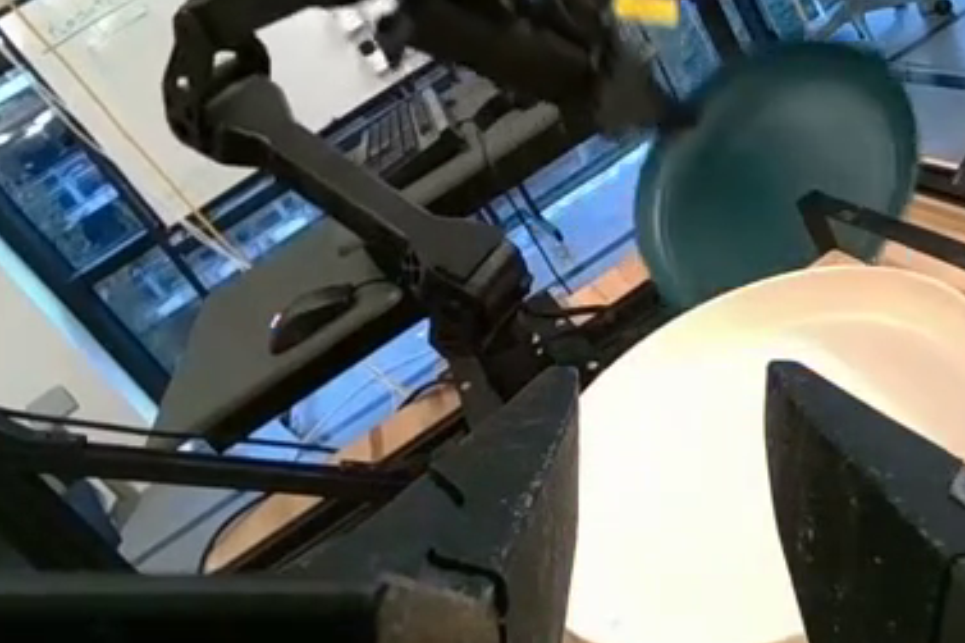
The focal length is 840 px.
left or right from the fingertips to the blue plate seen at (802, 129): right
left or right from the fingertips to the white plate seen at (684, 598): right
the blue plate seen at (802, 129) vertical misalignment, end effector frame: down 1.9 in
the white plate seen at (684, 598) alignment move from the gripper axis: right 0.7 in and down 5.4 in
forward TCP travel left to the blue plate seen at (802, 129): 15.7 in
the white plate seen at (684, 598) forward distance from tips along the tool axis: 4.4 in
